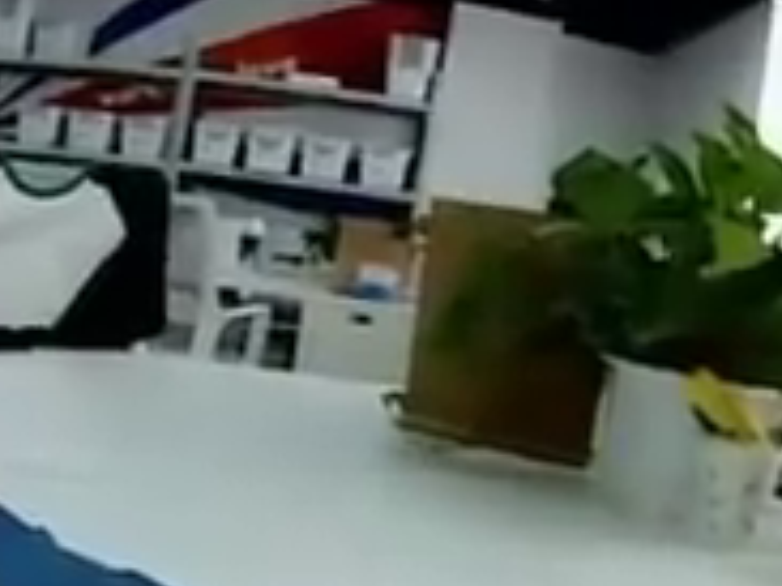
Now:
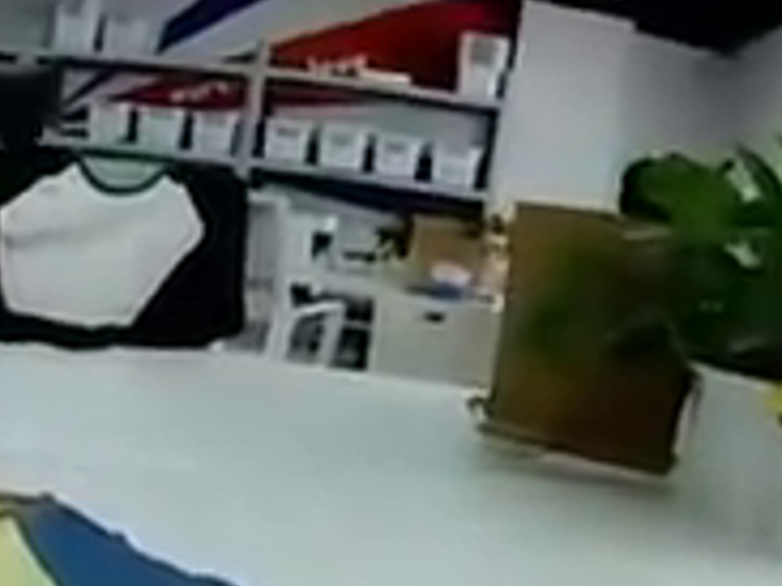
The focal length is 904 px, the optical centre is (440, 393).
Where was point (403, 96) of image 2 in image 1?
[332, 98]
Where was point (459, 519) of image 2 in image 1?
[372, 512]
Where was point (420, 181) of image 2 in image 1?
[348, 183]
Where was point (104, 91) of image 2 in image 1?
[35, 96]
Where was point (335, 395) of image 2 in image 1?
[257, 393]
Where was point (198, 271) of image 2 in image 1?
[120, 273]
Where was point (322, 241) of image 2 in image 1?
[249, 244]
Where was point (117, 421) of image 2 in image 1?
[42, 420]
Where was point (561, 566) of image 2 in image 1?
[473, 556]
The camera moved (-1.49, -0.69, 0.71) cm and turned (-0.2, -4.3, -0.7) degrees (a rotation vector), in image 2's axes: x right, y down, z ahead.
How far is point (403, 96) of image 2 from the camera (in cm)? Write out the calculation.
In image 1: (332, 98)
Lens distortion: too large to triangulate
Estimated depth ≈ 513.2 cm
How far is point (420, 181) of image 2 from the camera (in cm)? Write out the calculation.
In image 1: (348, 183)
Lens distortion: small
With the camera's turn undone = (348, 183) rotated by (0.2, 4.3, 0.7) degrees = (419, 180)
Shift in x = 419 − 420 = -1 px, too small to triangulate
Estimated depth ≈ 514.0 cm
